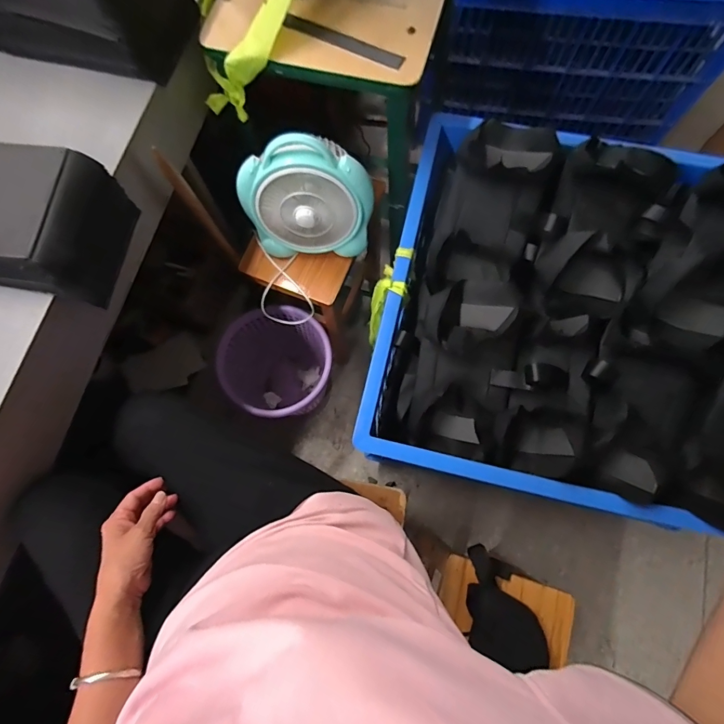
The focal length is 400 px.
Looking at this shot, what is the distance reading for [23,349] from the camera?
0.494 meters

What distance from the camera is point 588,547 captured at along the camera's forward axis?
1023 millimetres

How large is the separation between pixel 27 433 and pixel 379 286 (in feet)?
1.756

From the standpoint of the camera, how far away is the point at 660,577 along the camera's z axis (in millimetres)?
1001

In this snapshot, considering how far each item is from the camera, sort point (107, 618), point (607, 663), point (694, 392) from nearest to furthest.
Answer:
point (107, 618) < point (694, 392) < point (607, 663)

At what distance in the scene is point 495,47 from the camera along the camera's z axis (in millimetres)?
1112

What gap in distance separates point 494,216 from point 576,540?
0.871 metres

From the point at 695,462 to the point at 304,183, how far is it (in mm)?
734

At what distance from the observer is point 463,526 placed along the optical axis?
109.9 cm

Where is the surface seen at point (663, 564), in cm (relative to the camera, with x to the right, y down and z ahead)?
(78.0, 52.2, 100.7)

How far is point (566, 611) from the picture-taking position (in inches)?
25.85

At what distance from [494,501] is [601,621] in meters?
0.398

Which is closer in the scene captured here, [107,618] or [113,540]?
[107,618]

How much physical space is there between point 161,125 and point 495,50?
960 millimetres

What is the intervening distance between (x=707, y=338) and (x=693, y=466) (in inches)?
6.78

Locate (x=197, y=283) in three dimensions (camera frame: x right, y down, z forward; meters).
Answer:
(-0.359, -0.170, 0.882)

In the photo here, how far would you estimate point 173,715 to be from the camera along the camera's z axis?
283 mm

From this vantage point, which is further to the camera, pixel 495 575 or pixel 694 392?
pixel 495 575

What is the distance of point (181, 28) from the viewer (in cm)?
60.8

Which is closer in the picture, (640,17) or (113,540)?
(113,540)

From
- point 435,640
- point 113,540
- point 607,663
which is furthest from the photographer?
point 607,663

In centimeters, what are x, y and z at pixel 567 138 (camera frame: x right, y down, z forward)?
(32.2, -34.7, 63.8)

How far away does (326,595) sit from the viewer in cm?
33.7
